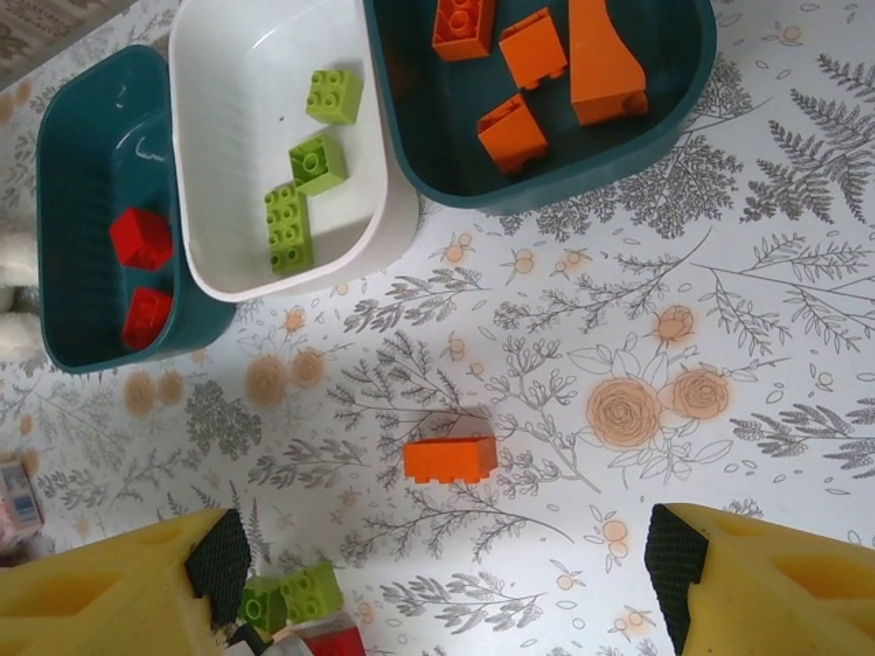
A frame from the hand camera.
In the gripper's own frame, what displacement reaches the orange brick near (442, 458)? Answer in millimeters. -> 1 millimeter right / 126 millimeters down / 177 millimeters forward.
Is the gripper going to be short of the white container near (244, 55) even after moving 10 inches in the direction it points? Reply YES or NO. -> YES.
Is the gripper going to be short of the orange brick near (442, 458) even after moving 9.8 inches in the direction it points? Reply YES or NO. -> NO.
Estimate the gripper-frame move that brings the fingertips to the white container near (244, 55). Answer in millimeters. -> 155 millimeters left / 90 millimeters up / 403 millimeters forward.
